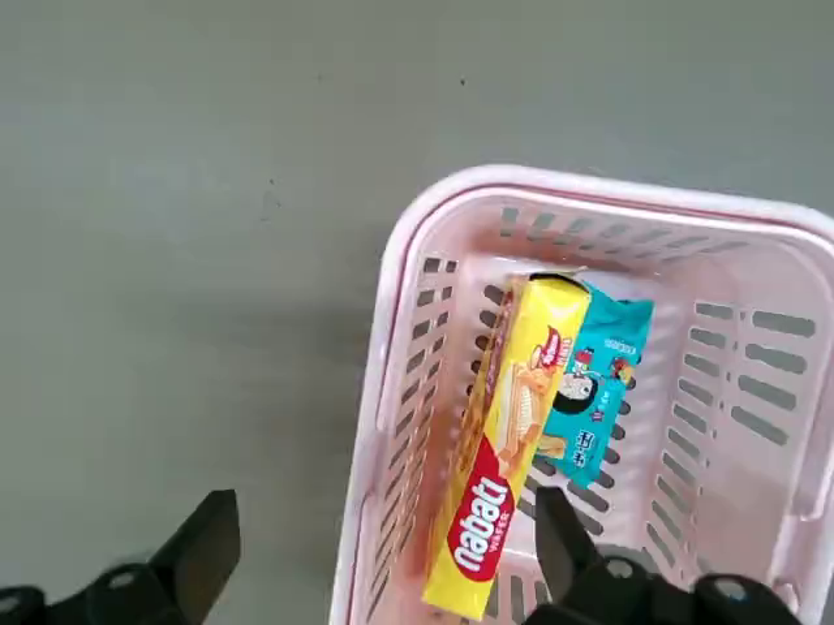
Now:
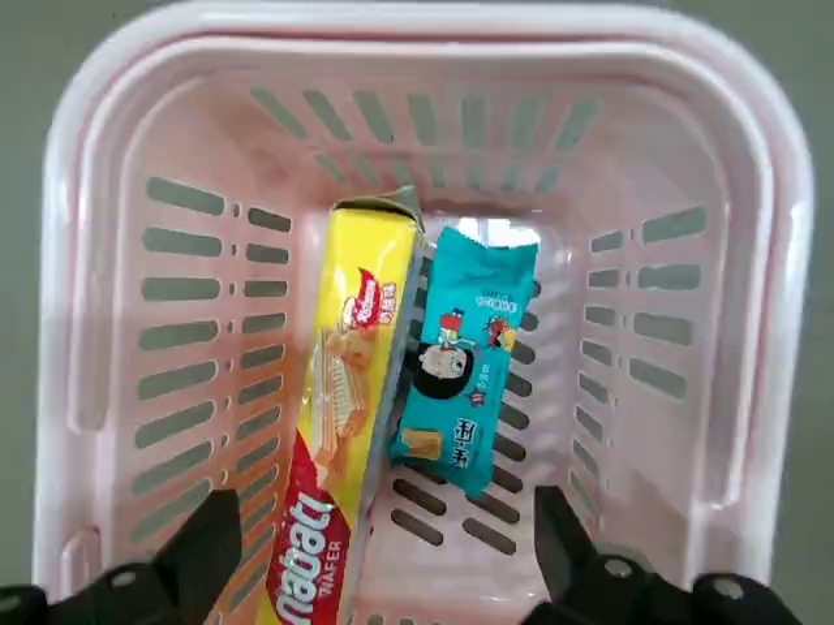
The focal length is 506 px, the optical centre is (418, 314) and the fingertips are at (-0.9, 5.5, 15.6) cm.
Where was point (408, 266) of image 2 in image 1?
[580, 325]
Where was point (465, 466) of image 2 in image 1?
[582, 466]
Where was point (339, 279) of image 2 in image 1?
[531, 331]
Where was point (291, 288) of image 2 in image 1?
[450, 315]
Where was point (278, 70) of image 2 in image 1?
[538, 207]
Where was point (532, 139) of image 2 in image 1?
[683, 247]
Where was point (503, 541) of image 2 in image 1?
[593, 523]
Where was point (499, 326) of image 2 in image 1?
[621, 363]
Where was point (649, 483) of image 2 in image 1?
[747, 496]
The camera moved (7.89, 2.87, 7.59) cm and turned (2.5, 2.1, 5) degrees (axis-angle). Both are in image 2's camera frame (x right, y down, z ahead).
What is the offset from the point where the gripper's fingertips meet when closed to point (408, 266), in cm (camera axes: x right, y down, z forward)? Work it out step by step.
Match in image 1: (580, 325)
Lens distortion: small
Corrected for the turn = (580, 325) rotated by (-2.5, -2.1, -5) degrees = (561, 334)
Shift in x = 561 − 408 = 153 px
Pixels from centre = 561 − 418 = 143 px
Depth = (focal length × move right − pixels from centre × move ahead) ÷ shift = (506 × 7.89 − 143 × 7.59) ÷ 153 = (3992.34 − 1085.37) ÷ 153 = 2906.97 ÷ 153 = 19.0 cm
Right of the camera = (x − centre x) × depth ÷ focal length = (408 − 418) × 19.0 ÷ 506 = -0.4 cm
Down from the camera = (y − centre y) × depth ÷ focal length = (266 − 314) × 19.0 ÷ 506 = -1.8 cm
From the fingertips = (right, down, depth) − fingertips = (-0.4, -1.8, 19.0) − (-0.9, 5.5, 15.6) = (0.5, -7.3, 3.4) cm
Between the fingers? no
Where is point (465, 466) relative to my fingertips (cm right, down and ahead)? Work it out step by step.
Match in image 1: (582, 466)
Lens distortion: small
Corrected for the turn = (582, 466) rotated by (-2.5, -2.1, -5) degrees = (577, 474)
Shift in x = 577 − 465 = 112 px
Pixels from centre = 577 − 418 = 159 px
Depth = (focal length × move right − pixels from centre × move ahead) ÷ shift = (506 × 7.89 − 159 × 7.59) ÷ 112 = (3992.34 − 1206.81) ÷ 112 = 2785.53 ÷ 112 = 24.9 cm
Right of the camera = (x − centre x) × depth ÷ focal length = (465 − 418) × 24.9 ÷ 506 = 2.3 cm
Down from the camera = (y − centre y) × depth ÷ focal length = (466 − 314) × 24.9 ÷ 506 = 7.5 cm
From the fingertips = (right, down, depth) − fingertips = (2.3, 7.5, 24.9) − (-0.9, 5.5, 15.6) = (3.2, 2.0, 9.3) cm
Between the fingers? no
